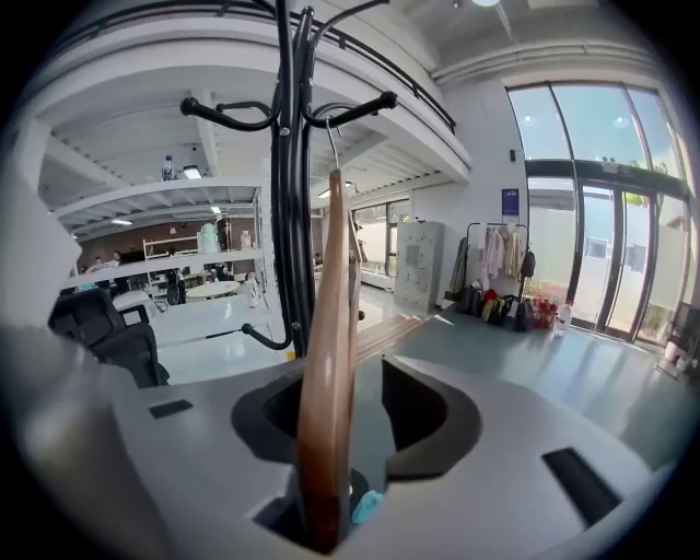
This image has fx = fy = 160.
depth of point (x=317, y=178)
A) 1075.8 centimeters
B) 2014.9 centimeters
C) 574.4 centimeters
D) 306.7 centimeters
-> D)
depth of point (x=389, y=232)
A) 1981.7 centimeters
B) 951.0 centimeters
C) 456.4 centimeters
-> C)
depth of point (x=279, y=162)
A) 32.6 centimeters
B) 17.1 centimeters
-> B)
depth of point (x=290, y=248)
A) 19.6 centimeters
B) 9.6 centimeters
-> A)
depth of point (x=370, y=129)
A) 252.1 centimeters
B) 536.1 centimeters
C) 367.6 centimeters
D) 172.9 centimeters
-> D)
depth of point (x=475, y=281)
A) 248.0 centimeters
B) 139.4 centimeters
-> A)
